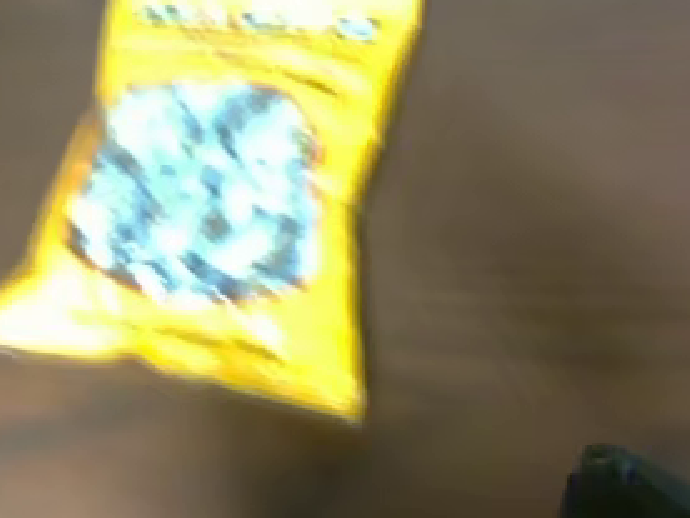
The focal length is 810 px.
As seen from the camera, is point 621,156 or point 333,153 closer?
point 333,153

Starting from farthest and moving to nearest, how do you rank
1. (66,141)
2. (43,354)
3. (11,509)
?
(66,141)
(43,354)
(11,509)

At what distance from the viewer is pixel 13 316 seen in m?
0.229

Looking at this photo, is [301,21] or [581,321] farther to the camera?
[301,21]

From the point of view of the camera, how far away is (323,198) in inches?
9.88

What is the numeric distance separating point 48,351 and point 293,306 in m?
0.080

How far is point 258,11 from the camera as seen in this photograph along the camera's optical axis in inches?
11.44

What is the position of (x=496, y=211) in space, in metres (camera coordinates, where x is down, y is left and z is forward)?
(-0.016, -0.047, 0.277)

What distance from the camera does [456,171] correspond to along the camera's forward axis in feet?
0.931

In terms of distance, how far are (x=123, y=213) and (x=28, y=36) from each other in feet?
0.387

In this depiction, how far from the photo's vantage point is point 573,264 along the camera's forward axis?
0.883 feet

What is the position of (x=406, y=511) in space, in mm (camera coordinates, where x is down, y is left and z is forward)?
(68, -15, 231)

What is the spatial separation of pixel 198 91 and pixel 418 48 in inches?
3.64

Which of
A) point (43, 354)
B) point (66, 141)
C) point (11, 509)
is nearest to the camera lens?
point (11, 509)

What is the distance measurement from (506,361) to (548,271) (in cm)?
3.4

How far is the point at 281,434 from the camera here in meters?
0.238

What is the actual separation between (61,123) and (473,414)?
0.567ft

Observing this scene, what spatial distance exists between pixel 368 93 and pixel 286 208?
54 mm

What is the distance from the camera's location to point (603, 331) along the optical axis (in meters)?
0.259

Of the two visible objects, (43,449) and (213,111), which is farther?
(213,111)

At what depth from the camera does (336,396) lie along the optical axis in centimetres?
22.8

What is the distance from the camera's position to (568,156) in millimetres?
289

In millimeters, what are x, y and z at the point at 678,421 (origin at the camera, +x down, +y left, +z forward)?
(44, -88, 248)
